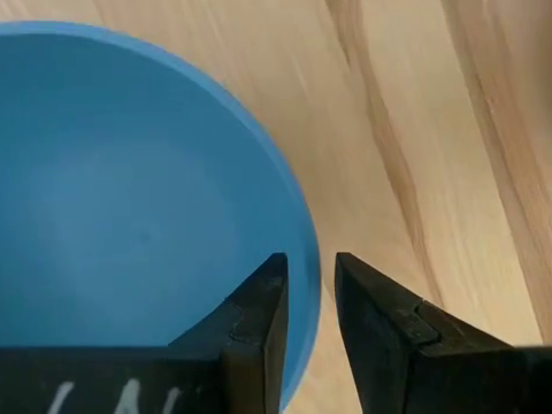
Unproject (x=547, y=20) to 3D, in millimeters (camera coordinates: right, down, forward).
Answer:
(123, -84, 165)

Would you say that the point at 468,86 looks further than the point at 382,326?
Yes

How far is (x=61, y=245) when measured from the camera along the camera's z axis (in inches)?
6.32

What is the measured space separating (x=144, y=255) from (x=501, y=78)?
18.1 cm

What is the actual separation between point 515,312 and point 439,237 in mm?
57

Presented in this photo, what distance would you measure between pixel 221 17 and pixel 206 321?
14.1 cm

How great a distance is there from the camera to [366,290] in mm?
81

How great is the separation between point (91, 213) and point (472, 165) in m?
0.174

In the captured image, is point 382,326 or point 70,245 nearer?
point 382,326

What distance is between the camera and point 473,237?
178 mm

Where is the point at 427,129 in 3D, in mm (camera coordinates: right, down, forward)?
(70, -36, 171)

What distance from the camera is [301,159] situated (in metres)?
0.172

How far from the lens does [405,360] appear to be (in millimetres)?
61

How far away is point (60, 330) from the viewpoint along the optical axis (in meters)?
0.160

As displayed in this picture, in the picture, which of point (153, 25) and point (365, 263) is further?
point (153, 25)

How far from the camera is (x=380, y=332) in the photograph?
0.234 feet

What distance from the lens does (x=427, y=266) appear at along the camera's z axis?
0.180 metres
